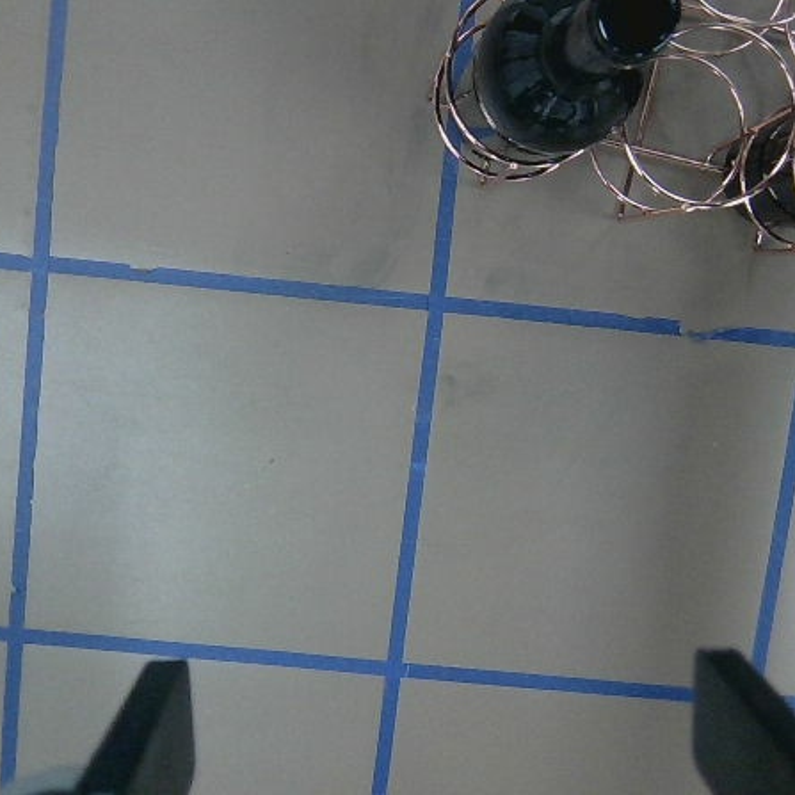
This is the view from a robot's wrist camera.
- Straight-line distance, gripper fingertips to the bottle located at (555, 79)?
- roughly 24.2 centimeters
